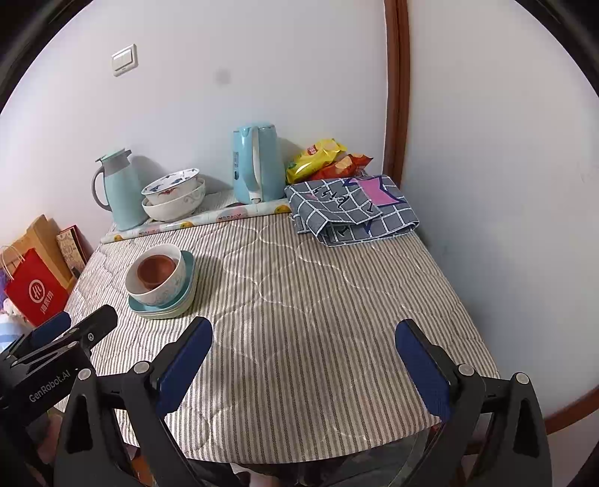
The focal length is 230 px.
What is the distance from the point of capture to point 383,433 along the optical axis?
0.669 ft

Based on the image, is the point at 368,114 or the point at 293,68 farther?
the point at 368,114

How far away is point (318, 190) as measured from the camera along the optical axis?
0.507 metres

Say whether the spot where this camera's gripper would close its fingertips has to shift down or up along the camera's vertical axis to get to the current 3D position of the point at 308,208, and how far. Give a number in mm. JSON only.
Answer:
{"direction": "up", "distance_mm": 129}

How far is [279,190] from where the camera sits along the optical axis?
57.3 cm

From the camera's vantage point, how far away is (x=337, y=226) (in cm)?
47.1

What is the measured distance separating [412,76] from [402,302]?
614 millimetres

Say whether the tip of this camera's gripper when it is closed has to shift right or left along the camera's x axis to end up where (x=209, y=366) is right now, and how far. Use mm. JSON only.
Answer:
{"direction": "left", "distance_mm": 134}

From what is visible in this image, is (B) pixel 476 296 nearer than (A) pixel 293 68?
Yes

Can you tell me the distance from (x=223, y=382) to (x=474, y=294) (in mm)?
531

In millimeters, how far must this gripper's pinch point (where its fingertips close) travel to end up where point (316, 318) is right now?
215

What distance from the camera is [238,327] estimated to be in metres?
0.329

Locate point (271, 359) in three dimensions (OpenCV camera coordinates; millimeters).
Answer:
(-44, 140, 288)

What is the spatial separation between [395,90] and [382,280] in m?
0.561

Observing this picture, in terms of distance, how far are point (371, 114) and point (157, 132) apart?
0.653 meters

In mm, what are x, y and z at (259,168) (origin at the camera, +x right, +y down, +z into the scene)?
(-106, -204, 509)

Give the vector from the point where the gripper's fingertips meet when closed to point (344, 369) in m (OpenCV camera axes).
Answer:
(0.052, 0.113, 0.145)

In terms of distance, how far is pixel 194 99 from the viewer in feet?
1.580

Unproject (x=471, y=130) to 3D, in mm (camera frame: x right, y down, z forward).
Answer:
(349, -260, 335)

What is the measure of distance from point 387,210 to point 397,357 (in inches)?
12.63

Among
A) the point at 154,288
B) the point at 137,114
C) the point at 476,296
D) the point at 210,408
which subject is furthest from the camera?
the point at 137,114

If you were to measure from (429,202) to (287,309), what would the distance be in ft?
1.619

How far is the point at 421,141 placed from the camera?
531 mm

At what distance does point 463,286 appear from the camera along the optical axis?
0.461 meters

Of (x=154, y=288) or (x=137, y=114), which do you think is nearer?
(x=154, y=288)

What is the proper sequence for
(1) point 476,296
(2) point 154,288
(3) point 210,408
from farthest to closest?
(1) point 476,296
(2) point 154,288
(3) point 210,408

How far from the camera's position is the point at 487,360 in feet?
0.816
